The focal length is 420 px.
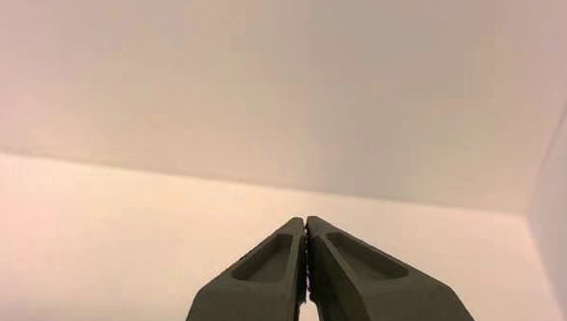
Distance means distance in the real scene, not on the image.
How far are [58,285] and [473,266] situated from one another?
0.56m

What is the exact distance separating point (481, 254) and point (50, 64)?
0.72 meters

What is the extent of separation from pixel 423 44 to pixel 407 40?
0.87 inches

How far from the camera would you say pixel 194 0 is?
55.4 cm

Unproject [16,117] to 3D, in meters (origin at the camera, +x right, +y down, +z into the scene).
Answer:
(-0.465, -0.075, 0.713)

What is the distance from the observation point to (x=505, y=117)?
579 millimetres

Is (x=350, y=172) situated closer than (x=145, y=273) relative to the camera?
No

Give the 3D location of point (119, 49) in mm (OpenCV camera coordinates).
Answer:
(-244, -166, 612)

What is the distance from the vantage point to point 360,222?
2.125 feet

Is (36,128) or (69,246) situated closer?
(69,246)

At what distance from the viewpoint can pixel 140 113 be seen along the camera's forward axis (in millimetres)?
667

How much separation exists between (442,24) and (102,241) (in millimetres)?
551

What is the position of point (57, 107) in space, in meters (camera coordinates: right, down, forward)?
(-0.377, -0.089, 0.687)

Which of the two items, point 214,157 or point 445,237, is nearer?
point 445,237

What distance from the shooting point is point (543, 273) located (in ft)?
1.88

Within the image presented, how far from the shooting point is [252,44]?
1.883ft

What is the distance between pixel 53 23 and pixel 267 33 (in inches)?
12.72

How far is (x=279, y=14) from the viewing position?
545 mm

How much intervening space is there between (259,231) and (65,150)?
0.39 metres

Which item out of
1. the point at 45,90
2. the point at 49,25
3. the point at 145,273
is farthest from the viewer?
the point at 45,90

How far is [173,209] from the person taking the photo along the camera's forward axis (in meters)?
0.66

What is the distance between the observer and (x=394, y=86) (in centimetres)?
57.7

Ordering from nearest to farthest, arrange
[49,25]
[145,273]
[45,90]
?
[145,273] → [49,25] → [45,90]
